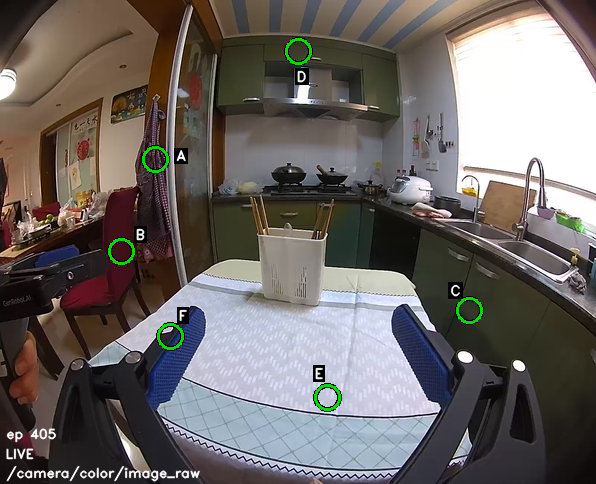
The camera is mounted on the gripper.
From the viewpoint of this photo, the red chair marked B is 1.038 m away.
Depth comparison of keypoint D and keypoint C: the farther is keypoint D.
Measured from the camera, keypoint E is 0.279 m away.
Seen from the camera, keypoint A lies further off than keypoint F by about 1.058 m.
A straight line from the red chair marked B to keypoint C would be 1.753 m long.
